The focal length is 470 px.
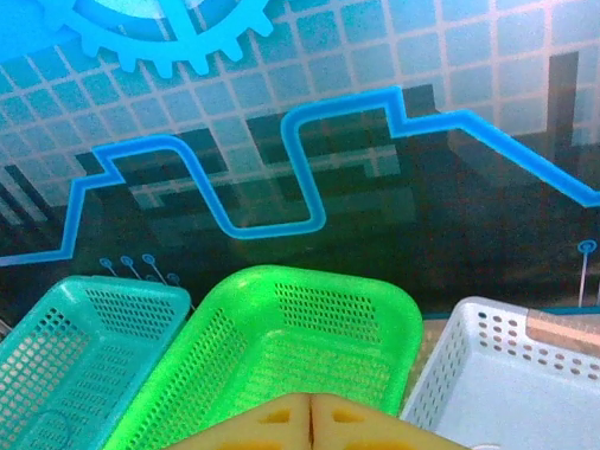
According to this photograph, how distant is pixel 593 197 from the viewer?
0.427m

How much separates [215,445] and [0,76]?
524 millimetres

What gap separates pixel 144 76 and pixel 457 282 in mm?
401

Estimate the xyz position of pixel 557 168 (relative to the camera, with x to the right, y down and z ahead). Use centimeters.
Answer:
(23.2, -5.1, 41.5)

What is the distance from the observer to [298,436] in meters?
0.071

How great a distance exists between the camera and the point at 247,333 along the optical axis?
0.595 meters

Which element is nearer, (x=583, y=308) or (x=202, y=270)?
(x=583, y=308)

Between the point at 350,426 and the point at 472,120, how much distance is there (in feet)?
1.240

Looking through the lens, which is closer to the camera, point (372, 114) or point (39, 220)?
point (372, 114)

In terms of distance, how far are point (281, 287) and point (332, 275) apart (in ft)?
0.244

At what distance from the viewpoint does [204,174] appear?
50.4 cm

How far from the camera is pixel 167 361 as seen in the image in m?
0.506

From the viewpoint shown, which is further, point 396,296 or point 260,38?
point 396,296

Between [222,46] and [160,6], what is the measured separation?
0.058 metres

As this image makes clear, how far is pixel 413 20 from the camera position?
0.359m

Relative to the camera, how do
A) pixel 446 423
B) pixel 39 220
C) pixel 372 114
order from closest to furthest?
pixel 372 114 < pixel 446 423 < pixel 39 220

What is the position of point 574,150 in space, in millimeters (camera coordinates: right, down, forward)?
(239, -64, 401)

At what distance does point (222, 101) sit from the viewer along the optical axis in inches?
17.30

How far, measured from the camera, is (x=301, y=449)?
0.067 meters

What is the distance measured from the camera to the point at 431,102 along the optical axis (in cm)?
39.9

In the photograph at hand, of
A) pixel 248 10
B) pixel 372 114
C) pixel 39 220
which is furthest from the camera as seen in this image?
pixel 39 220

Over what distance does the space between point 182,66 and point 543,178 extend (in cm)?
34.5

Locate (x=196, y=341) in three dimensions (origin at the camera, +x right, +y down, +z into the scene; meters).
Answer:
(-0.120, 0.136, 0.534)
